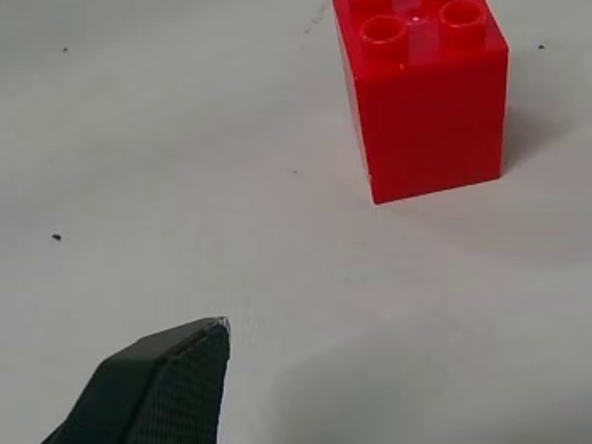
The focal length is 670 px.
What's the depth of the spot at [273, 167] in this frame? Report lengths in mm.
Along the camera's viewing axis, the spot at [273, 167] is 163 millimetres out.

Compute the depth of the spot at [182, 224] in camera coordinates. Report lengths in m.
Seen from the camera, the spot at [182, 224] lies at a depth of 0.155 metres.

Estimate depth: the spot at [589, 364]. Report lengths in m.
The spot at [589, 364] lies at roughly 0.115 metres from the camera.

